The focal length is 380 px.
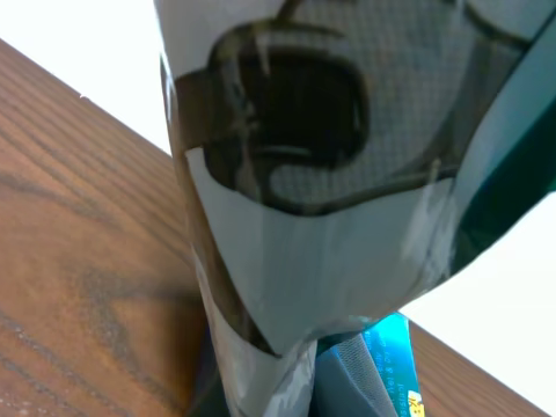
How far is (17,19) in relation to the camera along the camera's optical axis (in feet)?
0.72

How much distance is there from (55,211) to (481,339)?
1.105ft

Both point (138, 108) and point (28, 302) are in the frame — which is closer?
point (28, 302)

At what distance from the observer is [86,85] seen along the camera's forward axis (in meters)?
0.24

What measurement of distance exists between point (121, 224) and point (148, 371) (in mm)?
87

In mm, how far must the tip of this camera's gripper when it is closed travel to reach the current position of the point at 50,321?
151

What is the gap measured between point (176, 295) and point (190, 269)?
0.02 metres

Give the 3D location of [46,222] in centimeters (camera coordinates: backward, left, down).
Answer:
(-20.8, 13.0, 0.8)

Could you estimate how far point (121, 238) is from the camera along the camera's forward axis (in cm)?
22.5

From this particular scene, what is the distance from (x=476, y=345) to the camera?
0.33m

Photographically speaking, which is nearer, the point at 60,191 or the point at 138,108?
the point at 60,191

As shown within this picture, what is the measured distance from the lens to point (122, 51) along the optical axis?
0.699 feet

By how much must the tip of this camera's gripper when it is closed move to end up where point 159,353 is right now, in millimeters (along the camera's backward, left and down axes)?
(-116, 65, 48)

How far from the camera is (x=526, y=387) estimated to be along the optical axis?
347 mm

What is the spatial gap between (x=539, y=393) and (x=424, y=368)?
136 millimetres

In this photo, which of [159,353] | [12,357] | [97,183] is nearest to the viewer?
[12,357]

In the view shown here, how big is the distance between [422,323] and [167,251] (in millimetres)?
224

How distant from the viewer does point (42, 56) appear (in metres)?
0.23

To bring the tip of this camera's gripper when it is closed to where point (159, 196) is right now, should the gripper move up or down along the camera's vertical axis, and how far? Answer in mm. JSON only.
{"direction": "up", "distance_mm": 42}

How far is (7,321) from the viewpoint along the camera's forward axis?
0.18m

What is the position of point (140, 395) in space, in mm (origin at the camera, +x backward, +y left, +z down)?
(-198, 73, 99)

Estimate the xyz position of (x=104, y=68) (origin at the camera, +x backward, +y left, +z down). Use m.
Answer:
(-0.225, 0.105, -0.085)

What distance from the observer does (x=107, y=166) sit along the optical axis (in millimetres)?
238

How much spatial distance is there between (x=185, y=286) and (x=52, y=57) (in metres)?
0.17

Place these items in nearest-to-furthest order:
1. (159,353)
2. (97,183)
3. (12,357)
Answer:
(12,357), (159,353), (97,183)

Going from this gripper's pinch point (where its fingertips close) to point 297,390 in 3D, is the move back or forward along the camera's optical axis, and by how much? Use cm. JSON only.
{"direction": "back", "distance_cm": 3.5}

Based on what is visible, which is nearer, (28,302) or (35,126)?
(28,302)
